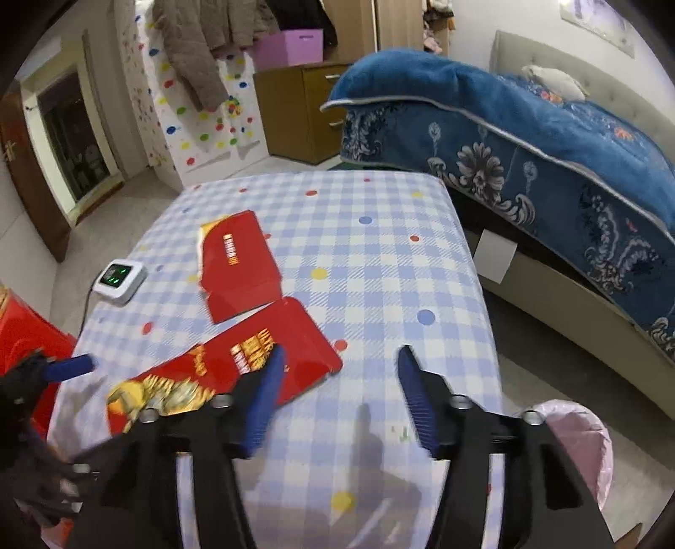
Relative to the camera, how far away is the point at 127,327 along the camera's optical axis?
0.676 feet

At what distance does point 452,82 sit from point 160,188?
1990 mm

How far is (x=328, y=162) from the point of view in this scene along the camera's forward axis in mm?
1369

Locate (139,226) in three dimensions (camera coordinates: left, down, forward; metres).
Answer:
(1.219, -0.363, 1.193)

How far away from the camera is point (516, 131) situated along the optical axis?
0.891ft

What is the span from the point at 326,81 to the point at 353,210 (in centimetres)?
122.6

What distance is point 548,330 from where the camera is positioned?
1.978ft

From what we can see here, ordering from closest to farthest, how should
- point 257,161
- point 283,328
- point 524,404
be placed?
1. point 283,328
2. point 524,404
3. point 257,161

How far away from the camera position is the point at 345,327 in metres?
0.198

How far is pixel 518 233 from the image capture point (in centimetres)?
40.9

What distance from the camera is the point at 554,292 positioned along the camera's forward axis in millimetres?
416

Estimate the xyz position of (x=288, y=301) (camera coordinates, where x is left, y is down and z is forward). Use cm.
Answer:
(4.3, 1.2, 21.2)

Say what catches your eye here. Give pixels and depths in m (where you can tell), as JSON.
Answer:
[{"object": "pink bag", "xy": [578, 448]}, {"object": "checked table", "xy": [380, 262], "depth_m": 0.240}]

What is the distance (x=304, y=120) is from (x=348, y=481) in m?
1.446

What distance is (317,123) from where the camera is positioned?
1.184m

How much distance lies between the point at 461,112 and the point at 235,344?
451 millimetres

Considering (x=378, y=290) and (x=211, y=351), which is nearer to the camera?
(x=211, y=351)
